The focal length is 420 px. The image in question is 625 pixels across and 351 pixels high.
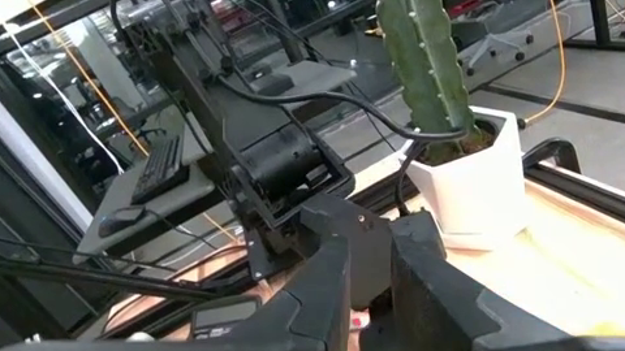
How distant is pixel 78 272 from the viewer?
605mm

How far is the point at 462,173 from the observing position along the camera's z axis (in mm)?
458

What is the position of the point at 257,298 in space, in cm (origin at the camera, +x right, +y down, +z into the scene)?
(-7.4, 16.7, 57.4)

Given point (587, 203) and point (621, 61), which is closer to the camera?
point (587, 203)

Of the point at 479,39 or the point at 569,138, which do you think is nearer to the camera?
the point at 569,138

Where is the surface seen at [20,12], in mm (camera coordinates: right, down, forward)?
(-2066, -1157, 3076)

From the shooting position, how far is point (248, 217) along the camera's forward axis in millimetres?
622

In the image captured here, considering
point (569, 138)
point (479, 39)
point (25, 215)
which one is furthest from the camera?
point (479, 39)

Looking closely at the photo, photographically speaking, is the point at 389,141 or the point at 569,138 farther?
the point at 389,141

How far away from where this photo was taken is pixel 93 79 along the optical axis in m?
3.331

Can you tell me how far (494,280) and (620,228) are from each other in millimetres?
150

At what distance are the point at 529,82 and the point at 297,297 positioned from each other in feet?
10.763

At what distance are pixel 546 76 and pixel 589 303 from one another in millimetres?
2951

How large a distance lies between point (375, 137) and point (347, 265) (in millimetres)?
3164

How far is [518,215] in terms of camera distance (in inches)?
19.63

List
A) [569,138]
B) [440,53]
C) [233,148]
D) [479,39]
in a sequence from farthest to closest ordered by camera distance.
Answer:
1. [479,39]
2. [569,138]
3. [440,53]
4. [233,148]

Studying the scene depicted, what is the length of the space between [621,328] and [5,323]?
74.4 cm

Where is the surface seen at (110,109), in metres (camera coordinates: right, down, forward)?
(-1.600, -0.522, 3.417)

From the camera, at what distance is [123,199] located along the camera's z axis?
1.146 metres

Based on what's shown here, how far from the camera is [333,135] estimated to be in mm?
3625

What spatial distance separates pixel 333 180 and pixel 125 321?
0.537 meters

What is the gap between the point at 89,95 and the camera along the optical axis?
132.93 inches

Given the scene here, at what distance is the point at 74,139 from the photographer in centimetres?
344.8
